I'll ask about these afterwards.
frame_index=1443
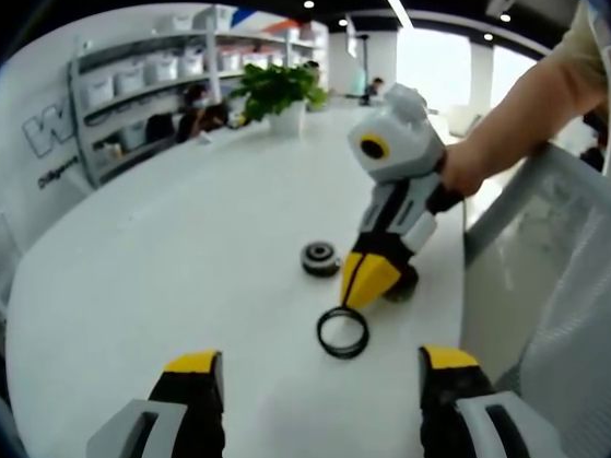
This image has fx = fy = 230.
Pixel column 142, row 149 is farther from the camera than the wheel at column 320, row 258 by 1334 mm.
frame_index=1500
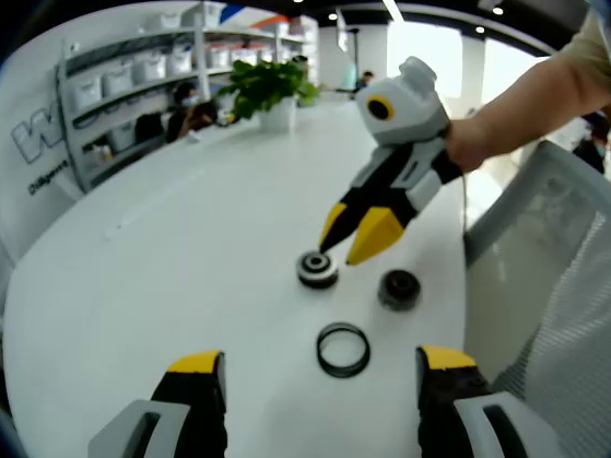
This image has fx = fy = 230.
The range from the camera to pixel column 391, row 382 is 145 mm.
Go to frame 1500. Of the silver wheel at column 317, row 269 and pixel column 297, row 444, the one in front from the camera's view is pixel column 297, row 444.
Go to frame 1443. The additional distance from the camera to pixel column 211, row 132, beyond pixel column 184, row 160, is 421 mm.
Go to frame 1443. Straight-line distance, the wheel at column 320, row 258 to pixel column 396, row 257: 90 mm.
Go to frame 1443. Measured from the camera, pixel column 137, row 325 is 197 mm away.
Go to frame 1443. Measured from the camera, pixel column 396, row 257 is 168 mm away.
